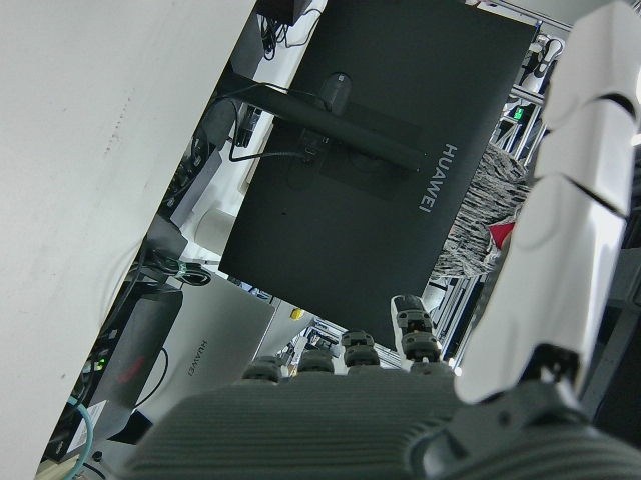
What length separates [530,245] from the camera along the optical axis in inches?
3.25

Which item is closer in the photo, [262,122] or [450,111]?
[450,111]

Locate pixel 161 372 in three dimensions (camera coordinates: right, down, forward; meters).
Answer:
(-0.309, 0.250, 0.897)

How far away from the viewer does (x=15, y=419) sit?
453mm

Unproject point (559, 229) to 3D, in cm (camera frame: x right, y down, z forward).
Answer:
(4.1, -0.2, 7.9)

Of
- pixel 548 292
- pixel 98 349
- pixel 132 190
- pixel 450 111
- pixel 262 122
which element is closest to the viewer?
pixel 548 292

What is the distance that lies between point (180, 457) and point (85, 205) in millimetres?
386

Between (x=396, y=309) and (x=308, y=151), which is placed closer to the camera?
(x=396, y=309)

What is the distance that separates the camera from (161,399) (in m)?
0.903

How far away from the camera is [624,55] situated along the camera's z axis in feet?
0.285

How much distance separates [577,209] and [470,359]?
32 mm

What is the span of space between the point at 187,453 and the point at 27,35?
0.310m

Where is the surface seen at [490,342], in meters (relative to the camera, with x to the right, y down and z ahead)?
(0.030, 0.018, 0.082)

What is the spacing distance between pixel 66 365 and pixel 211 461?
1.634 feet

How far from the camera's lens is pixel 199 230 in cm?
88.8

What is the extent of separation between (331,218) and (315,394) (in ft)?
2.033

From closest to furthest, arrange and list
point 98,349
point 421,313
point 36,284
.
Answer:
point 421,313 < point 36,284 < point 98,349

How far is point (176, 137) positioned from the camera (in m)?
0.509

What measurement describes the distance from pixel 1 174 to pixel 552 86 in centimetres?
34.5

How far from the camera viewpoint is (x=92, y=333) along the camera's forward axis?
0.521 meters

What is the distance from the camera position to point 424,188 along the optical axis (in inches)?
27.29

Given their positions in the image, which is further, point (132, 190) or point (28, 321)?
point (132, 190)

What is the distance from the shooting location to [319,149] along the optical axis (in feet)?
2.362
